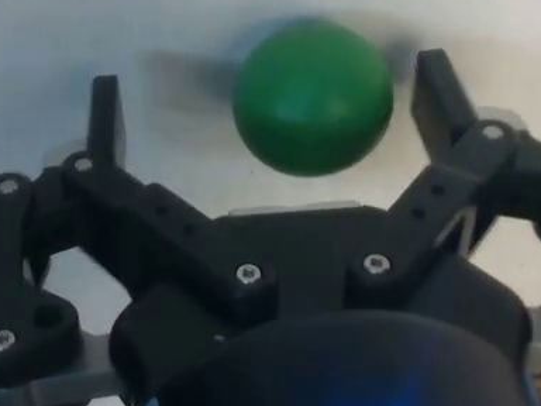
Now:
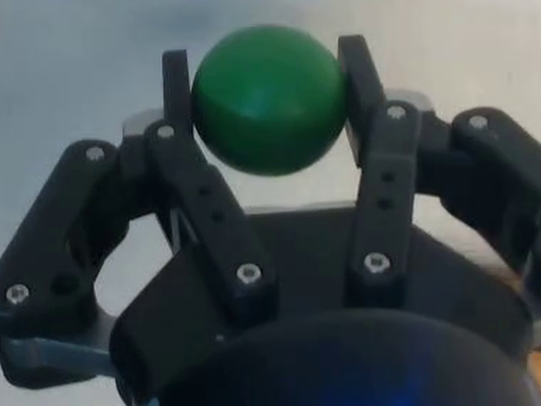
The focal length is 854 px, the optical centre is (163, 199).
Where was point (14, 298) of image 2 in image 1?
moved
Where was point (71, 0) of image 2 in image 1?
[58, 110]
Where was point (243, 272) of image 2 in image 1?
moved
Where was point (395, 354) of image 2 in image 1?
on the gripper
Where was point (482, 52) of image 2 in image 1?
hidden
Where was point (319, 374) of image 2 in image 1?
on the gripper
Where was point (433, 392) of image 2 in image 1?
on the gripper
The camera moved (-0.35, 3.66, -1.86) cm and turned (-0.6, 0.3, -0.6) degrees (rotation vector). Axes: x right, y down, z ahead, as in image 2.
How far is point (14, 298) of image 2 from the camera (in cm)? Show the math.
In image 1: it moved, so can't triangulate
Depth by eye ≈ 14.9 cm
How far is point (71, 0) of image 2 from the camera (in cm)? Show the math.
In image 1: (58, 110)
Lens distortion: small
Without the rotation = (58, 110) rotated by (0.6, -0.3, 0.6) degrees = (54, 100)
Parallax in y = 100 − 0 = 100 px
Pixels from centre = 100 − 199 = -99 px
Depth = (focal length × move down − pixels from centre × move ahead) / parallax = (854 × 3.66 − (-99) × (-1.86)) / 100 = (3125.64 − 184.14) / 100 = 2941.5 / 100 = 29.4 cm
